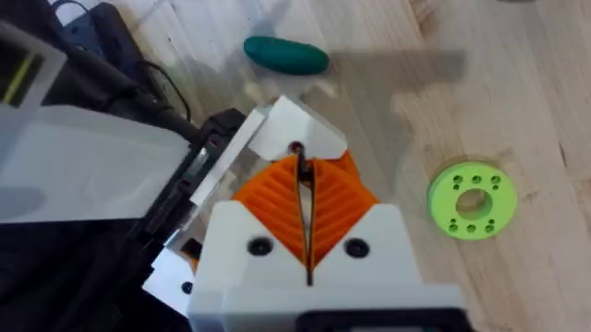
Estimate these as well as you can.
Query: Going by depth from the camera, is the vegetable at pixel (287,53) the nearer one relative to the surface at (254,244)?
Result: no
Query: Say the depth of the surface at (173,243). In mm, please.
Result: 242mm
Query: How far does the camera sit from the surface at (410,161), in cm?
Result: 38.0cm
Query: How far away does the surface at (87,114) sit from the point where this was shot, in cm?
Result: 16.1cm
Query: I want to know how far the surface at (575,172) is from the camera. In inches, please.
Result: 14.2in
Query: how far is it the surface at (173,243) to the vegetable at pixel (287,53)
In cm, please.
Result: 21.2cm
